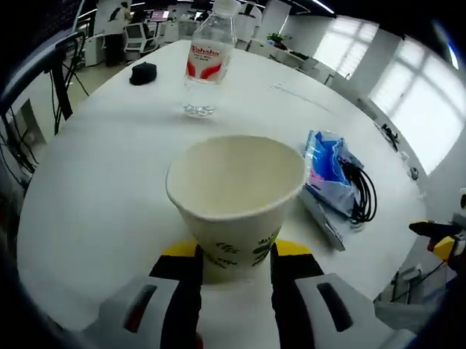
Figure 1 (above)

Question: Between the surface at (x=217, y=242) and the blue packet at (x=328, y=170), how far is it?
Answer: About 19.2 centimeters, straight-line.

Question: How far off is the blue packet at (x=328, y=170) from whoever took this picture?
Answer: It's roughly 19.2 centimeters from the lens.

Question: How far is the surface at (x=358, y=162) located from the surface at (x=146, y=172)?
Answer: Estimated: 36.2 centimeters.

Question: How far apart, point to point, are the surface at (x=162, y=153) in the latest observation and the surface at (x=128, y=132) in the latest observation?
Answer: It comes to 6.5 centimeters.

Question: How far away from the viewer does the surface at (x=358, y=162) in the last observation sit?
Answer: Somewhere near 24.5 centimeters.

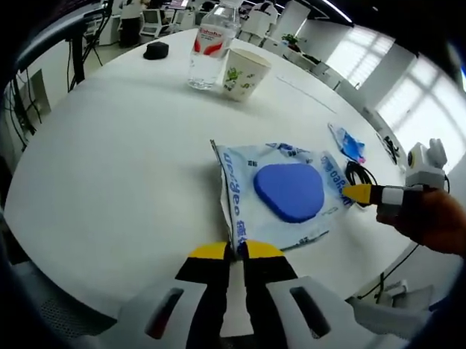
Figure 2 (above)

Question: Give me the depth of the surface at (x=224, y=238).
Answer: Roughly 13.0 centimeters.

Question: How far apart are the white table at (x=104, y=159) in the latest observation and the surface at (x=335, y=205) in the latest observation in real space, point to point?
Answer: Close to 30.2 centimeters.

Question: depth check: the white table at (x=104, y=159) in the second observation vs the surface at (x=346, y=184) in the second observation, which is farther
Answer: The surface at (x=346, y=184) in the second observation sits farther back.

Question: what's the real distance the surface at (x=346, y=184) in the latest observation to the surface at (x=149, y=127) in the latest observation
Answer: ~29.1 centimeters

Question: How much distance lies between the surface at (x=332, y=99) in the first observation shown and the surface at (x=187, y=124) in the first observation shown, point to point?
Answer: Just about 81.6 centimeters.

